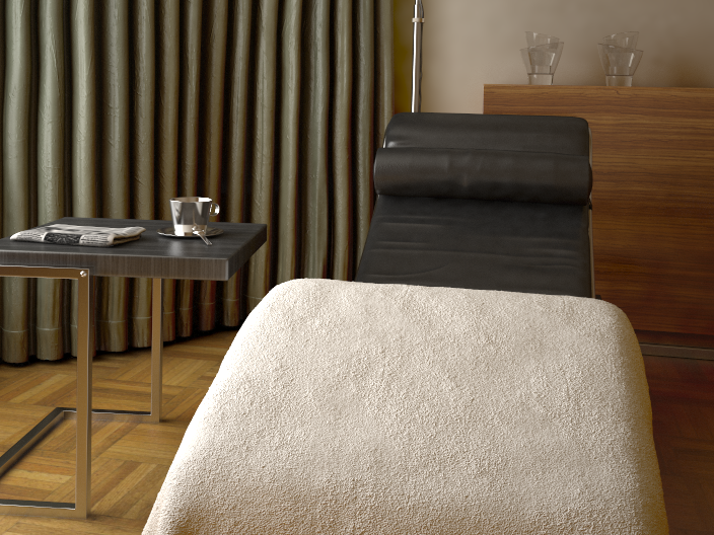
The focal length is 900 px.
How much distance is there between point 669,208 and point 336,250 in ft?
3.81

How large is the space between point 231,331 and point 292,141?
0.71 m

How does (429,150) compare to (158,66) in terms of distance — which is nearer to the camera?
(429,150)

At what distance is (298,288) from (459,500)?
0.53 metres

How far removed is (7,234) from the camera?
2.70 m

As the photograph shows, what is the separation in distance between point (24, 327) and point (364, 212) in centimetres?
124

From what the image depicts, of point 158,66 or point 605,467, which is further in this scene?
point 158,66

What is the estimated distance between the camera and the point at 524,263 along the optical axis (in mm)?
2228

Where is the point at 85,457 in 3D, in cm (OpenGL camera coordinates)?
(-53, -37, -180)

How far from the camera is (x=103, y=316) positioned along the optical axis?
286 cm

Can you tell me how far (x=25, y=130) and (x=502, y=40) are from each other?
1.81m

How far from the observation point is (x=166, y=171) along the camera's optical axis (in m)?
2.90

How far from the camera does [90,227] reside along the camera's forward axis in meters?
1.95

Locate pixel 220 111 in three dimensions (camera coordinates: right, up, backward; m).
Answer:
(-0.47, 0.53, -3.01)

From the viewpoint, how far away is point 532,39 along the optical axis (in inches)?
121

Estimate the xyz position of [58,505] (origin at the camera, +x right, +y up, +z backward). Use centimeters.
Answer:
(-59, -46, -183)

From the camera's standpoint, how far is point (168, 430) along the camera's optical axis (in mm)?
2294

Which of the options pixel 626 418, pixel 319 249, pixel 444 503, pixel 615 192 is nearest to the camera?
pixel 444 503

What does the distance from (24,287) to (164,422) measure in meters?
0.71

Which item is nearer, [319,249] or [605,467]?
[605,467]

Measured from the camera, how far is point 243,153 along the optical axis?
3.10 metres

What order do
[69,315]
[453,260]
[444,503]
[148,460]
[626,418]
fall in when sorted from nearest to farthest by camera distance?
[444,503] → [626,418] → [148,460] → [453,260] → [69,315]

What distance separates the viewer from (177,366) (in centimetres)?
281
